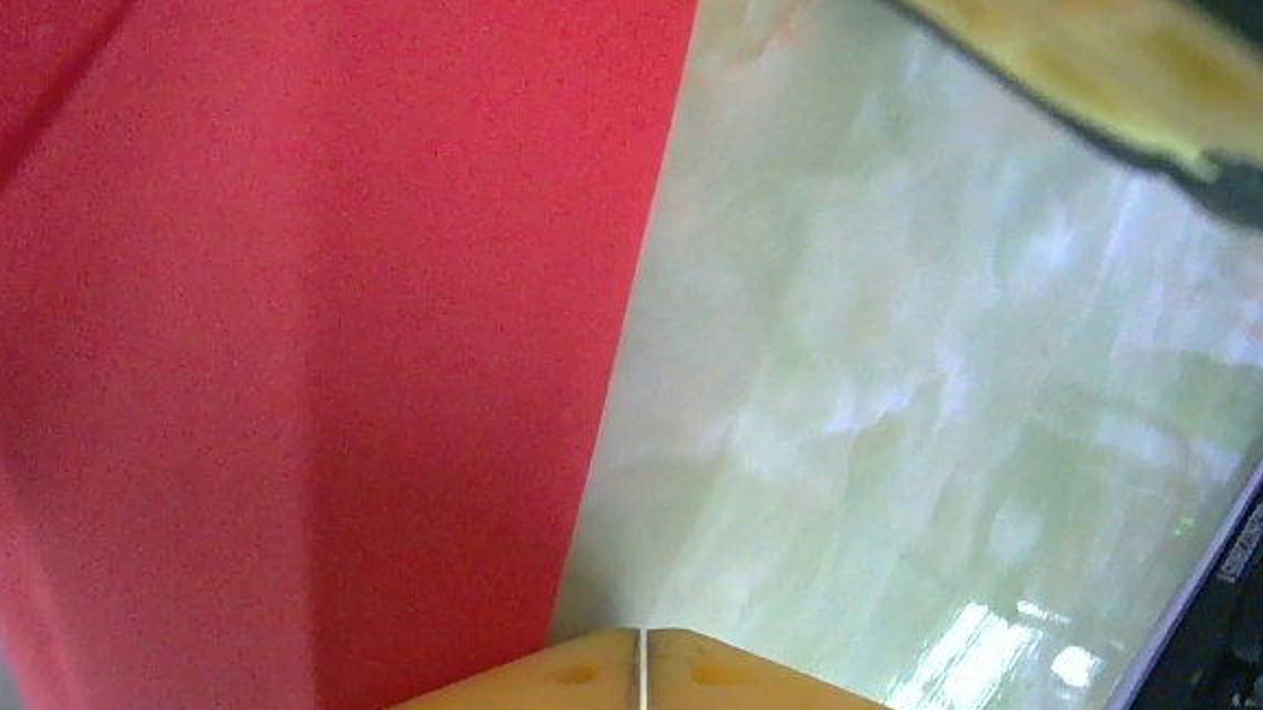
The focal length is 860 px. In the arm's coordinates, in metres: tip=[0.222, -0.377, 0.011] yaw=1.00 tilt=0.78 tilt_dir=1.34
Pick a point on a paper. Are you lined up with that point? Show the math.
Paper: pixel (326, 304)
Spot straight below the gripper: (640, 616)
Offset right in the picture ≈ -0.032 m
Offset up in the picture ≈ 0.041 m
Picture right, in the arm's axes = (cos(yaw), sin(yaw)) = (cos(1.00), sin(1.00)) = (0.540, 0.841)
Picture up, in the arm's axes = (-sin(yaw), cos(yaw)) = (-0.841, 0.540)
Move = offset right × picture right + offset up × picture up = -0.032 × (0.540, 0.841) + 0.041 × (-0.841, 0.540) = (-0.052, -0.005) m
Target = tip + move = (0.222, -0.377) + (-0.052, -0.005) = (0.170, -0.382) m
Length of the move = √((-0.052)² + (-0.005)²) = 0.052 m
Lined up (within 0.02 m)? 0.052 ≥ 0.02, so no
